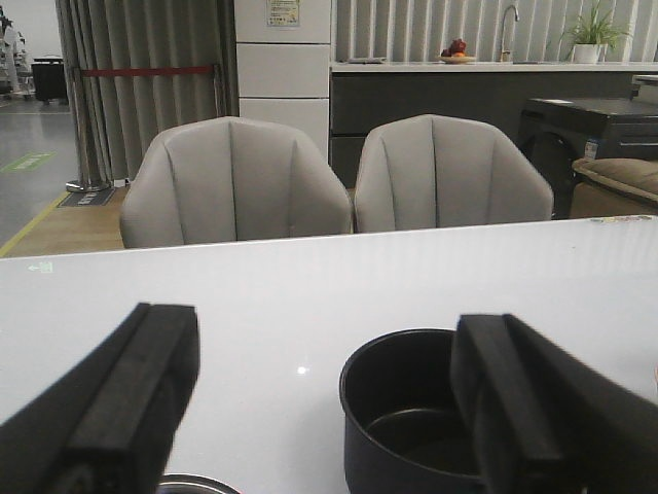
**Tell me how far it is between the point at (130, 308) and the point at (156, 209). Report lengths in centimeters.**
The distance is about 40 centimeters.

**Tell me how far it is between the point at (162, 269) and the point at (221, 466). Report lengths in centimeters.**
The distance is about 42 centimeters.

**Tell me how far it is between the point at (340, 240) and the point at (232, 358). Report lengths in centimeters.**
The distance is about 38 centimeters.

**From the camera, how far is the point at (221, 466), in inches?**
I'd say 17 inches.

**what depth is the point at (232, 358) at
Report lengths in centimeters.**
Estimated at 57 centimeters.

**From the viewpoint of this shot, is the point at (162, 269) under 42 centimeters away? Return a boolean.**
false

